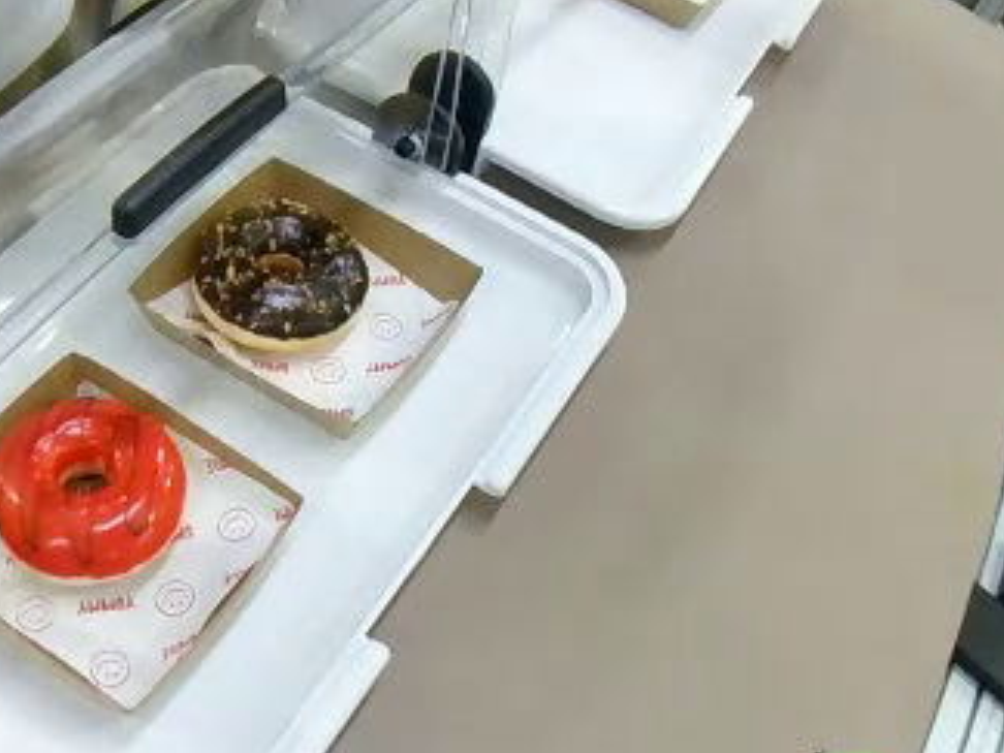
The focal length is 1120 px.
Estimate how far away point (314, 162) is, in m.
0.638
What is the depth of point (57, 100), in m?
0.438
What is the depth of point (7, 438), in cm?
50.1
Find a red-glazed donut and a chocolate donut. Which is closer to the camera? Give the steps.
Red-glazed donut: at (85, 478), depth ≈ 49.8 cm
Chocolate donut: at (280, 274), depth ≈ 57.7 cm
Comparison: 49.8 < 57.7
Closer to the camera: red-glazed donut
